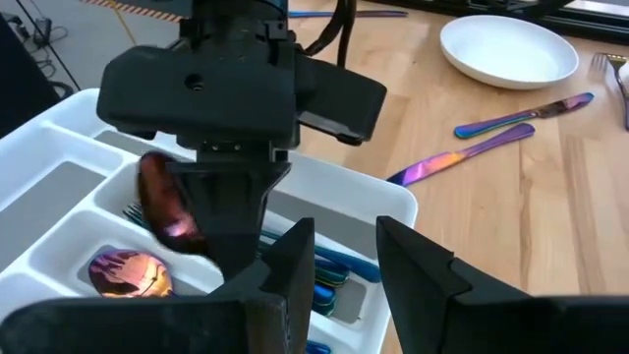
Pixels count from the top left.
the surface at (x=64, y=182) depth (from camera) - 31.8 cm
est. distance the surface at (x=268, y=87) to the surface at (x=64, y=182) - 31.7 cm
camera range to the surface at (x=268, y=87) - 11.3 cm
depth to the surface at (x=73, y=182) - 31.9 cm
the surface at (x=583, y=234) camera distance - 30.0 cm
the surface at (x=93, y=40) minus the surface at (x=604, y=82) depth - 175.4 cm
sensor-to-surface at (x=558, y=80) distance - 41.9 cm
